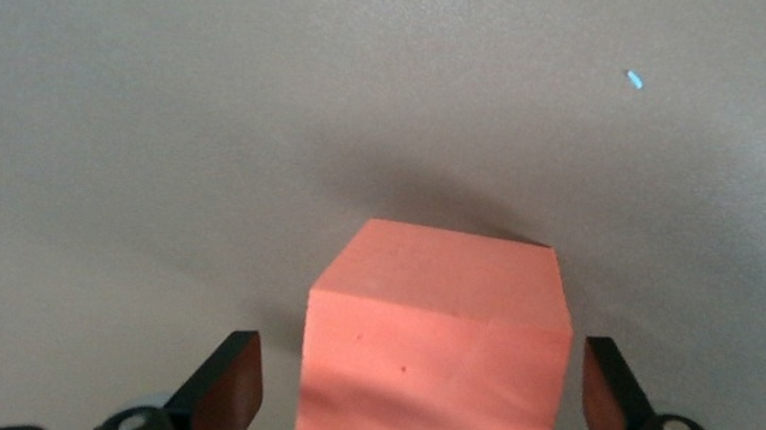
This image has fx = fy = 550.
Give me the side offset to the orange block at (439,333), measured from the fingertips. (Unit: centimeters) Number only. Positive means right.
+0.6

State the up/down offset of the orange block at (439,333) from the gripper's pointing line in the gripper's frame. (Unit: centimeters) Number only. Positive means down.
-2.4

